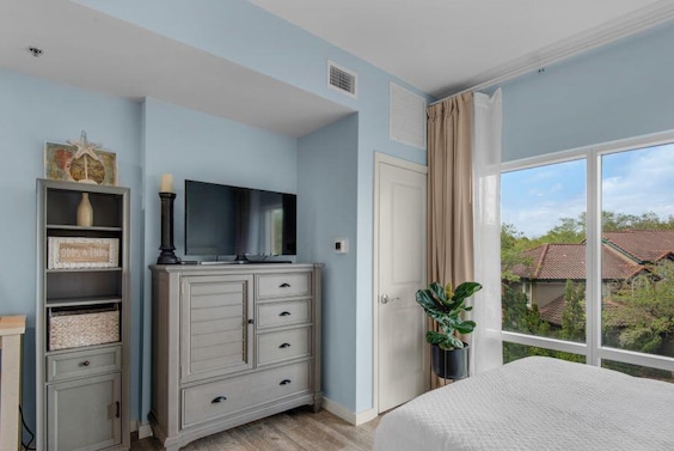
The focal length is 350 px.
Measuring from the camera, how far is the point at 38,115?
2251mm

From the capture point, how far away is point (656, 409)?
1.40 m

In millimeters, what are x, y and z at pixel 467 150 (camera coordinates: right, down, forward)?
(1109, -636, 3059)

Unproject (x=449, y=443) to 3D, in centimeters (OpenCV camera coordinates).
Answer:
(37, 72, 116)

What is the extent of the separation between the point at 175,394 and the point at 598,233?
10.2 ft

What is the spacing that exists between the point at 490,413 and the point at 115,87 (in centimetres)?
287

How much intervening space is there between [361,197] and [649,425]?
2003 millimetres

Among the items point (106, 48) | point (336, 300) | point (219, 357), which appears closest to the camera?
point (106, 48)

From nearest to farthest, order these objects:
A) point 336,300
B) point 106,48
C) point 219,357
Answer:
point 106,48
point 219,357
point 336,300

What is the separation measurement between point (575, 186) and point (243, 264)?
2572 millimetres

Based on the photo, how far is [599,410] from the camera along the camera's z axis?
1.37 metres

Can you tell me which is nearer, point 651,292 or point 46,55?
point 46,55

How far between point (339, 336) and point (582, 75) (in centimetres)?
265

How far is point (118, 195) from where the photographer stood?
7.58 feet

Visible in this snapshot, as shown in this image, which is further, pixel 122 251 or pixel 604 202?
pixel 604 202

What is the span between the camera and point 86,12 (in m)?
1.64

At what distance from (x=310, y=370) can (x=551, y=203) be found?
2359 millimetres

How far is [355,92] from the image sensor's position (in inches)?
108

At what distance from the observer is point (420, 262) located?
3231 millimetres

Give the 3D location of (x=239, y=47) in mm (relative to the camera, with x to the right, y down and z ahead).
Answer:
(-577, -1047, 2106)

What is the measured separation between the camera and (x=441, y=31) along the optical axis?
8.11ft

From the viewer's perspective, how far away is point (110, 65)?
2.11 metres

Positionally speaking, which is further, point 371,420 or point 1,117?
point 371,420
